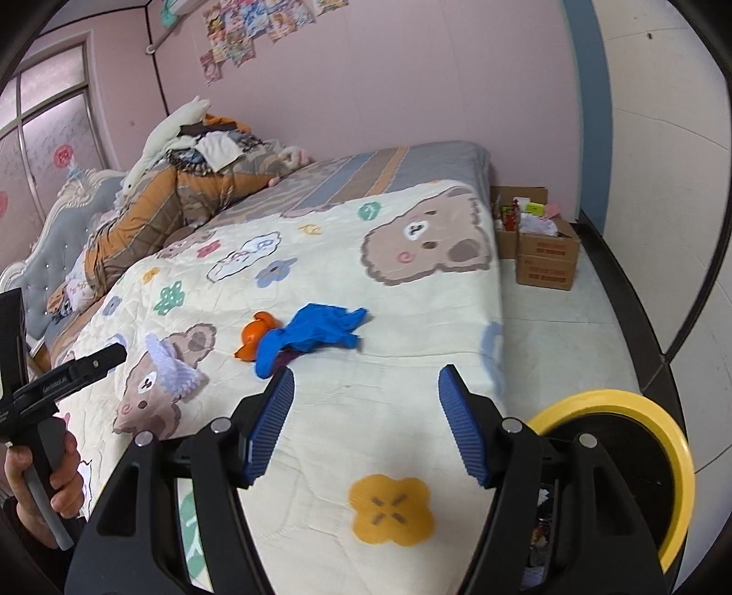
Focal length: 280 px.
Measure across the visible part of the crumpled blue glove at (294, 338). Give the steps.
True span ≈ 13.0 cm
Opposite edges: (255, 352), (367, 313)
Apparent span = √((367 − 255)² + (352 − 313)²) = 119 px
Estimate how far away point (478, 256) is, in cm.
31.1
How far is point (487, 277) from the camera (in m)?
0.296
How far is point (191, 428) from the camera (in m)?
0.239
